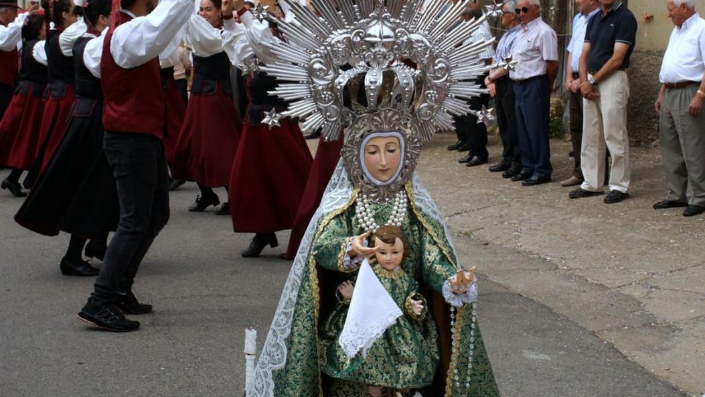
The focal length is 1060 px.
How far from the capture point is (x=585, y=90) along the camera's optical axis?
9.60 m

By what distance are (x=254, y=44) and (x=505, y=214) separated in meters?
3.00

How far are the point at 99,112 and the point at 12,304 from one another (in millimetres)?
1436

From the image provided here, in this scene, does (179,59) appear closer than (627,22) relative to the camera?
No

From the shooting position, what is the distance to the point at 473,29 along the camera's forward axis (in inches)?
172

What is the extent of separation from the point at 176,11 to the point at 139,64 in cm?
43

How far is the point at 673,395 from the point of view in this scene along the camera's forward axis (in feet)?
17.4

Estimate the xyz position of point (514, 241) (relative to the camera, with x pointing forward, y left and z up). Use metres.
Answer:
(8.58, -1.30, -0.34)

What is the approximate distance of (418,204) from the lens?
4.26 m

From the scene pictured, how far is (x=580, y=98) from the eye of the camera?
1022 centimetres

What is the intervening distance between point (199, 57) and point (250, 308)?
355 cm

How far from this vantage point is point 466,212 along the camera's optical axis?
382 inches

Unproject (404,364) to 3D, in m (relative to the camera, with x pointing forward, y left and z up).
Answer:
(4.02, -0.20, -0.62)

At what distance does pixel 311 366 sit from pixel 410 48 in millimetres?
1303

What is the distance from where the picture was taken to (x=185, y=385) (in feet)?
17.7

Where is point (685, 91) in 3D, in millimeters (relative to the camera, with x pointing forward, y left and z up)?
(8821, -2752, 883)

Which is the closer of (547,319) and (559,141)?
(547,319)

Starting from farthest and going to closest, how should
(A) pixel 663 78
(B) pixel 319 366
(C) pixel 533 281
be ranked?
(A) pixel 663 78
(C) pixel 533 281
(B) pixel 319 366

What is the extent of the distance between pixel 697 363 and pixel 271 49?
117 inches

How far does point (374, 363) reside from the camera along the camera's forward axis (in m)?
3.97

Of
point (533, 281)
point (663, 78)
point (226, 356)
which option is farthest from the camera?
point (663, 78)

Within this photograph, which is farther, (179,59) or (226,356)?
(179,59)

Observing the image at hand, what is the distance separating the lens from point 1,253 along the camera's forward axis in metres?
8.46
